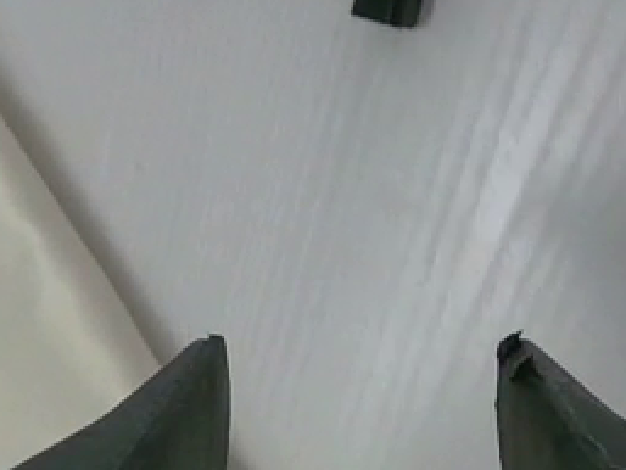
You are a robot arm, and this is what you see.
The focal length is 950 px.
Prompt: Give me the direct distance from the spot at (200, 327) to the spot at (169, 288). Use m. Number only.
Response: 0.014

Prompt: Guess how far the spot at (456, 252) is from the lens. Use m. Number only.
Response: 0.223

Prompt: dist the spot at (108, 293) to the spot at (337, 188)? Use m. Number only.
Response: 0.075

